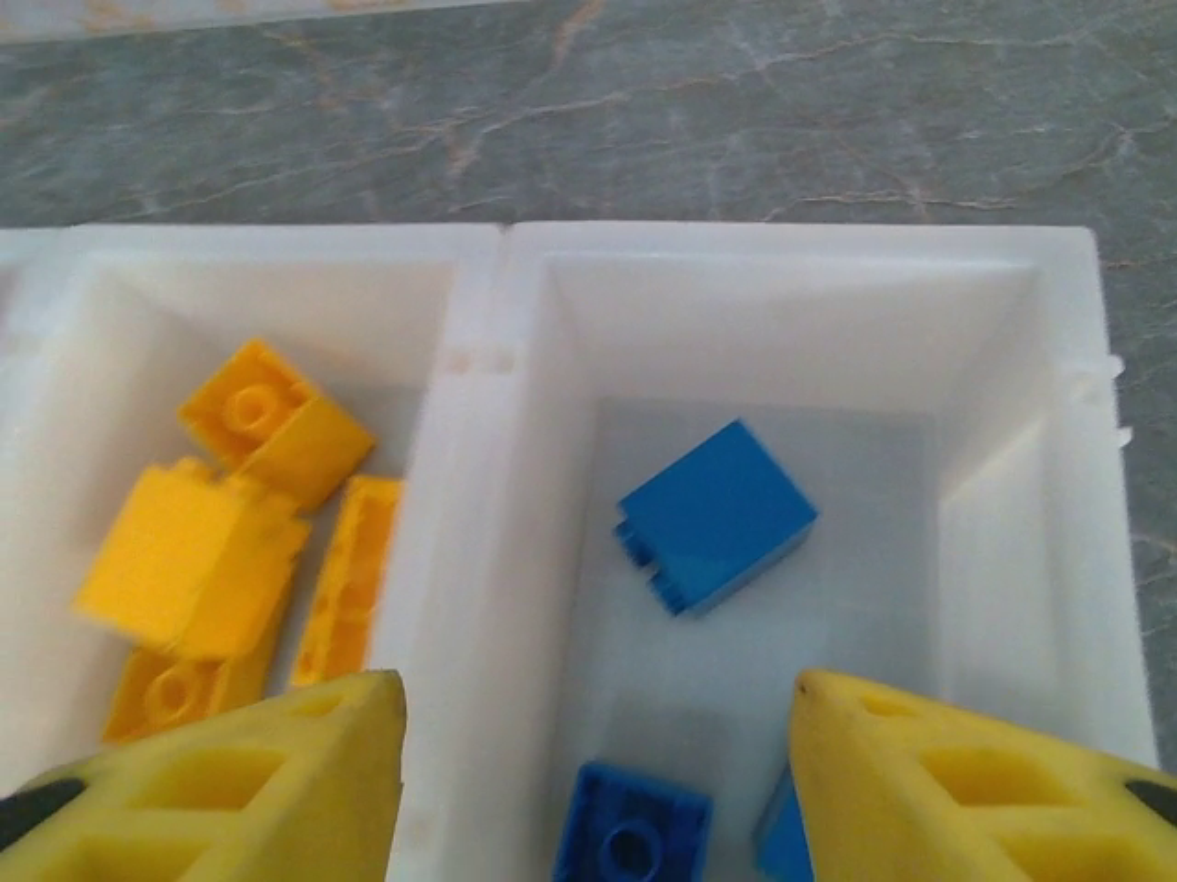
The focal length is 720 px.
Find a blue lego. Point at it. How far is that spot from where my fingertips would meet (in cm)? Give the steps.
Where the fingertips would meet: at (598, 705), depth ~ 9.3 cm
Blue lego: at (721, 513), depth ~ 17.7 cm
Forward = object depth - fingertip depth = 17.7 - 9.3 = 8.4 cm
Right of the fingertips ~ 3.1 cm
Down from the fingertips ~ -1.6 cm
Distance = sqrt(forward**2 + right**2 + down**2) = sqrt(8.4**2 + 3.1**2 + (-1.6)**2) = 9.1 cm
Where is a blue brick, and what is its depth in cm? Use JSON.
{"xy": [782, 846], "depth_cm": 14.9}
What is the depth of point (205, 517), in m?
0.174
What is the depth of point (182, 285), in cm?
18.6
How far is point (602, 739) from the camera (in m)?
0.194
